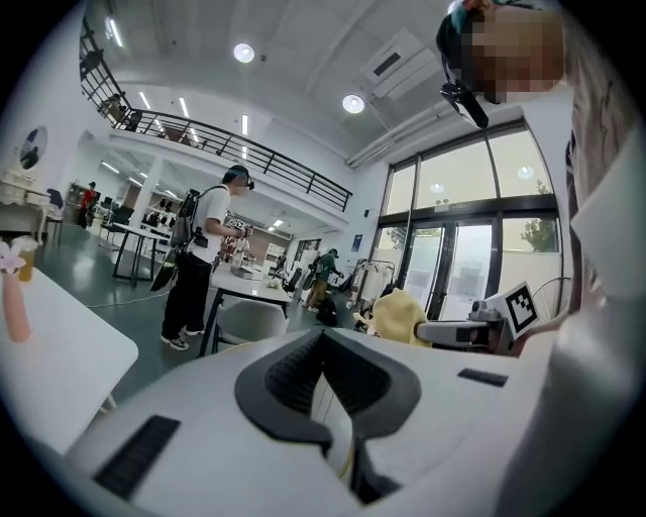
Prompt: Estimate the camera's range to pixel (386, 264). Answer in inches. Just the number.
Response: 115.8

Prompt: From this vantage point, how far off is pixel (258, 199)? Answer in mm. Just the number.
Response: 4021

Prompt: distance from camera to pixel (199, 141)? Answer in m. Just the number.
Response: 2.980

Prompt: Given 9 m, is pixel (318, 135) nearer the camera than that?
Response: Yes

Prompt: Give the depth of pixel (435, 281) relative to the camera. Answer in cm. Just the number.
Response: 221.3

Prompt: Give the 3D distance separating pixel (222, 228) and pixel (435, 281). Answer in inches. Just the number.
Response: 119.3

